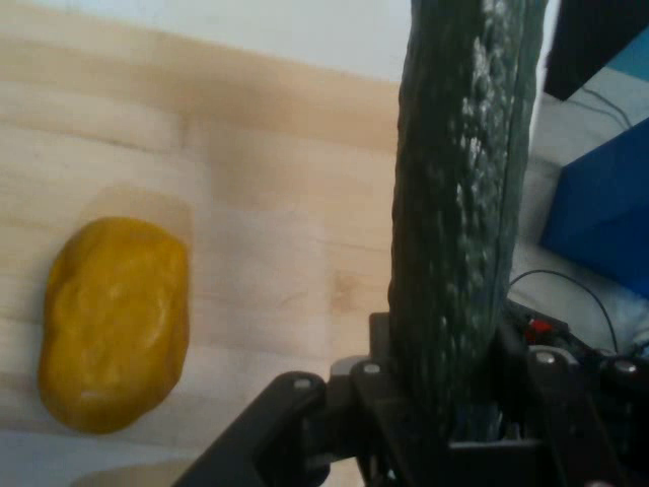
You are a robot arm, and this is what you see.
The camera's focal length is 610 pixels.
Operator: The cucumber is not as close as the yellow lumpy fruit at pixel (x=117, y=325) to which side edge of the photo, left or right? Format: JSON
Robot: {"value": "left"}
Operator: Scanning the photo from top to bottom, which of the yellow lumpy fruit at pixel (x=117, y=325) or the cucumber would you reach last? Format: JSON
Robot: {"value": "the yellow lumpy fruit"}
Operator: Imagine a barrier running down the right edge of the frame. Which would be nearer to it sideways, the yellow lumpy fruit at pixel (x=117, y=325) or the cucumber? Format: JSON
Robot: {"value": "the cucumber"}
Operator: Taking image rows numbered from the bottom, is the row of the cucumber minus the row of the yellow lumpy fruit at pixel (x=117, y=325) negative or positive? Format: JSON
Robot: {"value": "positive"}
